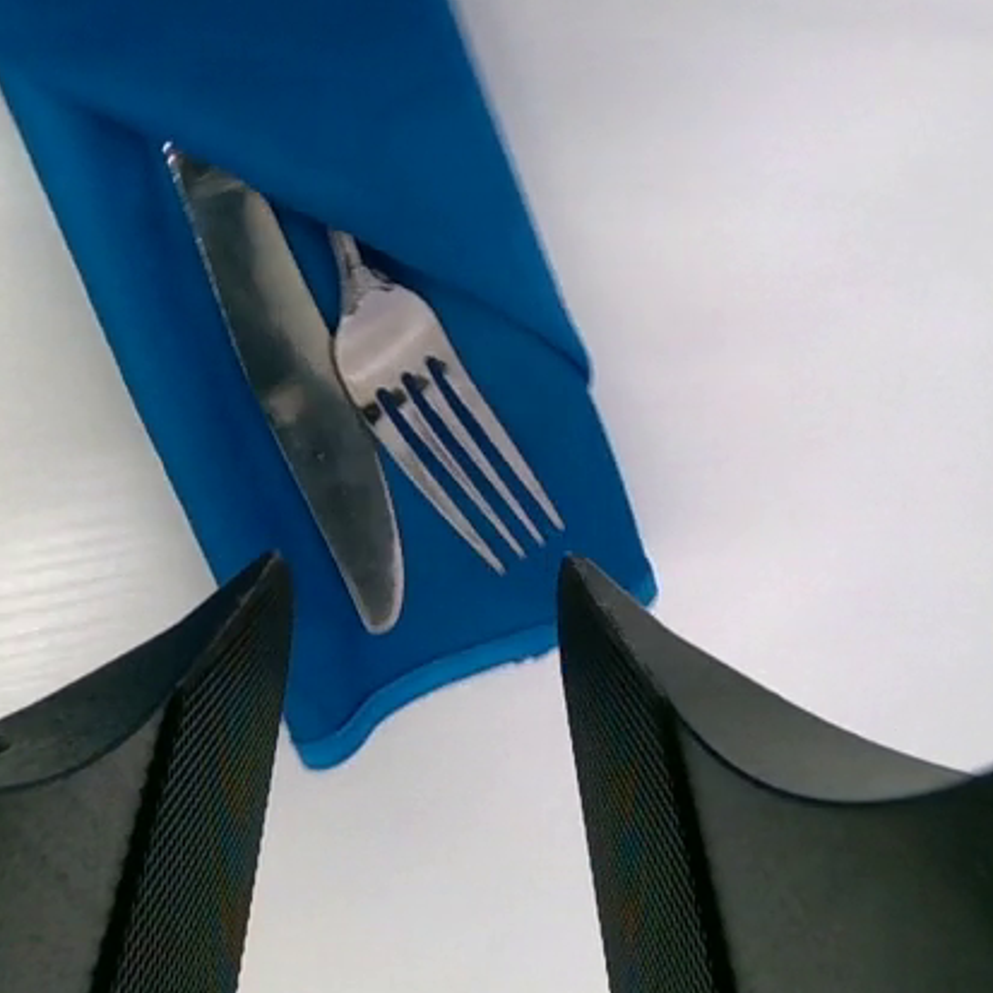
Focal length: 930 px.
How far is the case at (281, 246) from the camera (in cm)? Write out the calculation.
True span ≈ 9.4 cm
Opposite edges: (104, 329), (498, 145)
Apparent span = √((498 - 104)² + (329 - 145)²) = 435 px
Depth = focal length · true span / apparent span = 930 · 9.4 / 435 = 20.1 cm
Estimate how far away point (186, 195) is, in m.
0.185
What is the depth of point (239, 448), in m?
0.205
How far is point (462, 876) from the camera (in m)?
0.268
